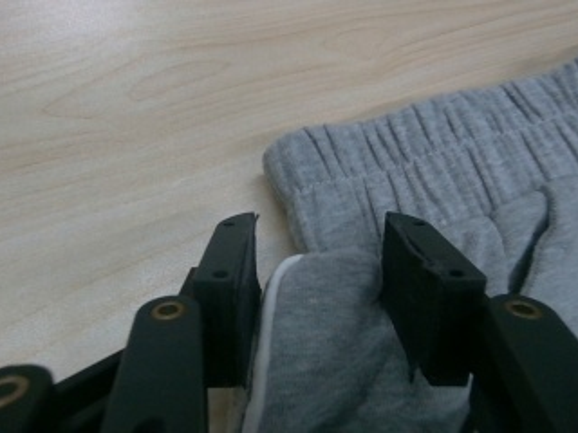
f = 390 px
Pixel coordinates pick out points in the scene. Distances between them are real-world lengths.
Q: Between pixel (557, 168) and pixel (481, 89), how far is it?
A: 0.042m
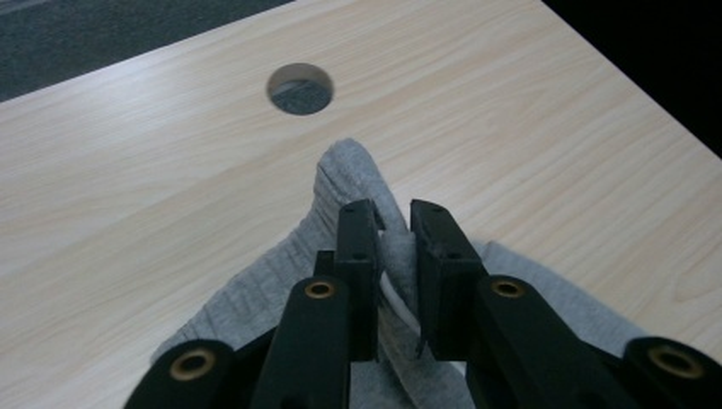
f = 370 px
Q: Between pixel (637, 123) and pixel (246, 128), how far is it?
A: 0.319m
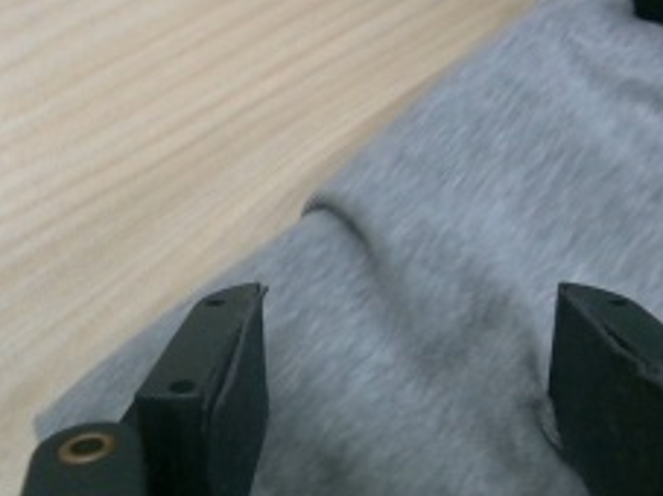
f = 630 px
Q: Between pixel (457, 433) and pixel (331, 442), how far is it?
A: 0.022m
